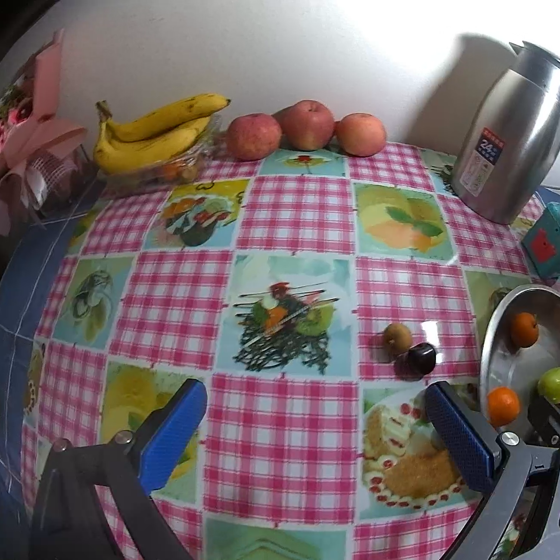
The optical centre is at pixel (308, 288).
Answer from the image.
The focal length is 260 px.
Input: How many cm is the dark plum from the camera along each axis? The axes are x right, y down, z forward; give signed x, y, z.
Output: 8.9, 4.6, 20.3
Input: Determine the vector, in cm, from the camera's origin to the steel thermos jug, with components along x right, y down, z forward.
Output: 23.8, -19.3, 20.5
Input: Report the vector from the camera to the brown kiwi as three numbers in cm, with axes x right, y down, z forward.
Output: 6.8, 2.9, 20.7
